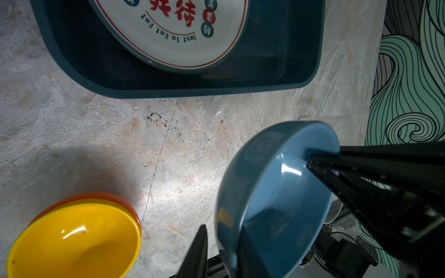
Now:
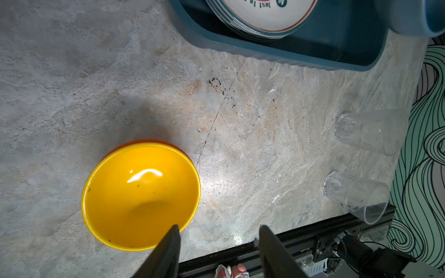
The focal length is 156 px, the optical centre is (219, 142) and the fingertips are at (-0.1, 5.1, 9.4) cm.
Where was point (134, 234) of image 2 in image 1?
out of view
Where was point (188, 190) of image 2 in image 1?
[130, 233]
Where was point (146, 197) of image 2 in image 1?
[93, 242]
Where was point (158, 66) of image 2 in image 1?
[88, 113]
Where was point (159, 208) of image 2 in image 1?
[109, 249]
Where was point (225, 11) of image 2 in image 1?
[140, 57]
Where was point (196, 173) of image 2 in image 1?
[132, 220]
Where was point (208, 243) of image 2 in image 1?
[173, 265]
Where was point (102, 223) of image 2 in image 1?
out of view
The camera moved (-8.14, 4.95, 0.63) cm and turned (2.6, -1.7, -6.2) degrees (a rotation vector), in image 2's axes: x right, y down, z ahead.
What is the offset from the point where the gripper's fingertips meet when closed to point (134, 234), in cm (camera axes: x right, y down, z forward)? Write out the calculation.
Match in image 1: out of view, so can't triangulate
Estimated depth ≈ 17.6 cm
Right of the camera ≈ -9.5 cm
Down from the camera ≈ 9.6 cm
Offset = (right, down, depth) - fingertips = (-9.5, 9.6, 17.6) - (-0.1, 5.1, 9.4) = (-9.4, 4.5, 8.2) cm
Would the fingertips close on that exact spot? no
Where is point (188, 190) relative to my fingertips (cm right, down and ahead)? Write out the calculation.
Match in image 1: (130, 233)
Lens distortion: small
Without the rotation = (130, 233) rotated by (-2.6, 1.7, 6.2) degrees = (124, 231)
Disparity in x = 124 - 188 = -64 px
Pixels from centre = 124 - 219 = -95 px
Depth = (focal length * move right - pixels from centre * move ahead) / disparity = (156 * (-8.14) - (-95) * 0.63) / (-64) = (-1269.84 - (-59.85)) / (-64) = -1209.99 / (-64) = 18.9 cm
Right of the camera ≈ -3.7 cm
Down from the camera ≈ 5.4 cm
Offset = (right, down, depth) - fingertips = (-3.7, 5.4, 18.9) - (-0.1, 5.1, 9.4) = (-3.6, 0.3, 9.5) cm
Would the fingertips close on that exact spot? no
